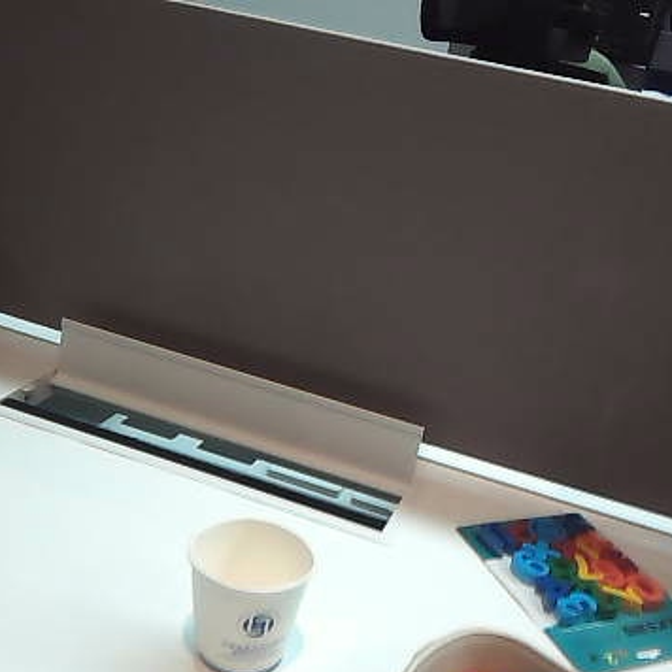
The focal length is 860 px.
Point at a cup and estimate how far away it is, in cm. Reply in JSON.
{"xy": [253, 567], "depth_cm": 53.5}
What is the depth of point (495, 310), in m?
0.713
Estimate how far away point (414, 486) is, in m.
0.763
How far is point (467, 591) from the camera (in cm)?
64.2
